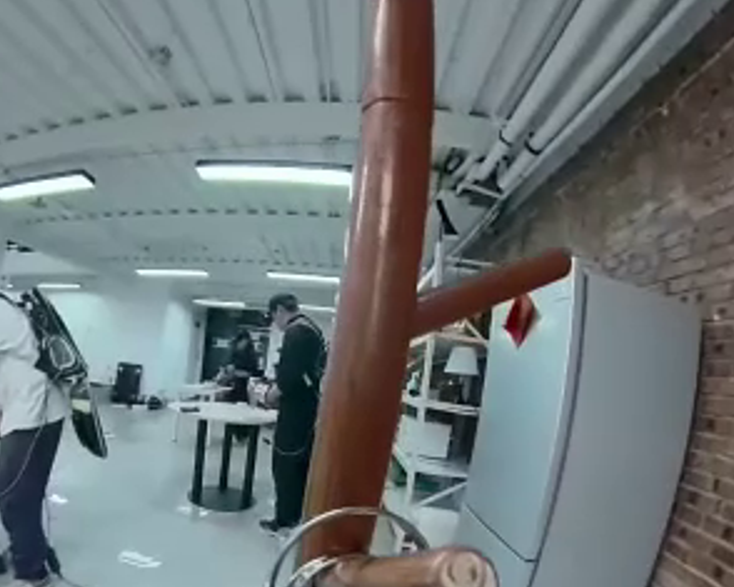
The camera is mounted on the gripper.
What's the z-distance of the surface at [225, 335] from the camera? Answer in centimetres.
It's about 498 cm away.
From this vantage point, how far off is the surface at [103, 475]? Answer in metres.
2.47 m, roughly.
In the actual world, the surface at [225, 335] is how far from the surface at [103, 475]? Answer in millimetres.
Just about 2715 mm.
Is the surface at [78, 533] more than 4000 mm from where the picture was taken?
No
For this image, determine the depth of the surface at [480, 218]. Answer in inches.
About 132 in.
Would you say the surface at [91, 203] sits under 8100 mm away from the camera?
Yes
